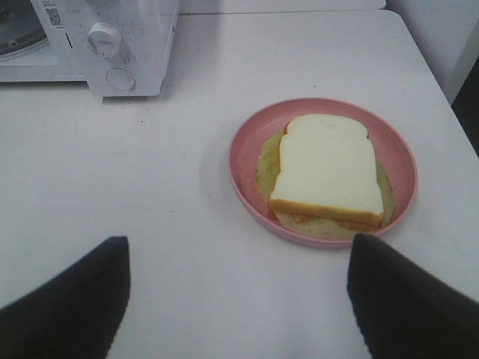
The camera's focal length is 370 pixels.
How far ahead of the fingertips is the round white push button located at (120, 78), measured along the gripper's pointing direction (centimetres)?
Approx. 41 cm
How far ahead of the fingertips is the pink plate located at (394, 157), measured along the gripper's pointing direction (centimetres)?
Approx. 30 cm
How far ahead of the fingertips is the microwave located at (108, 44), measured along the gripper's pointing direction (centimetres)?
Approx. 37 cm
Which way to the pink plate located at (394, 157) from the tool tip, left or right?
Right
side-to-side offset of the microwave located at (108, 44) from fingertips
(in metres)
0.15 m left
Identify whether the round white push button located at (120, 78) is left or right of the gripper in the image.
Left
